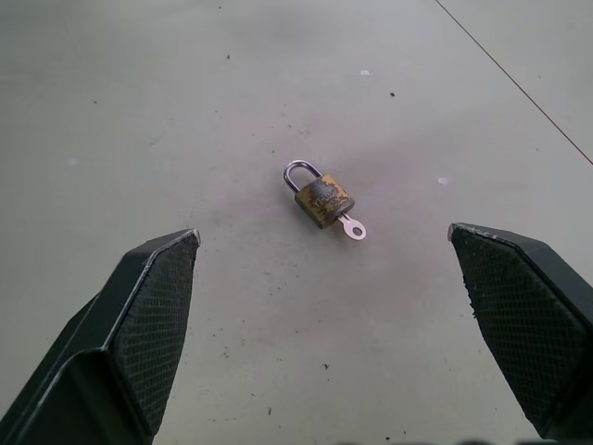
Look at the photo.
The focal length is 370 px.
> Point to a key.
(353, 228)
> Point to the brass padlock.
(322, 197)
